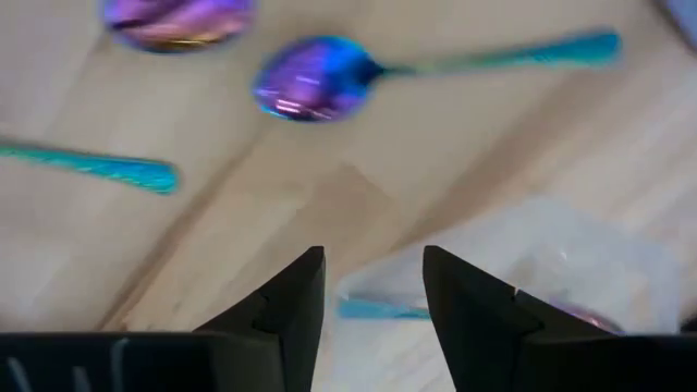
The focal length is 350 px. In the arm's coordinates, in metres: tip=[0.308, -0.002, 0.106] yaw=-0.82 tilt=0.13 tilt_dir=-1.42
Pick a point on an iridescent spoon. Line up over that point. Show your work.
Iridescent spoon: pixel (310, 87)
Where the gripper would land: (344, 149)
Error right in the image ≈ -0.019 m
Error up in the image ≈ 0.040 m
Image right, in the arm's axes = (cos(yaw), sin(yaw)) = (cos(-0.82), sin(-0.82)) = (0.682, -0.731)
Image up, in the arm's axes = (-sin(yaw), cos(yaw)) = (0.731, 0.682)
Move = error right × image right + error up × image up = -0.019 × (0.682, -0.731) + 0.040 × (0.731, 0.682) = (0.016, 0.041) m
Goal = tip + move = (0.308, -0.002) + (0.016, 0.041) = (0.324, 0.039) m
Distance to move = √(0.016² + 0.041²) = 0.044 m
Already lined up (within 0.02 m)? 0.044 ≥ 0.02, so no
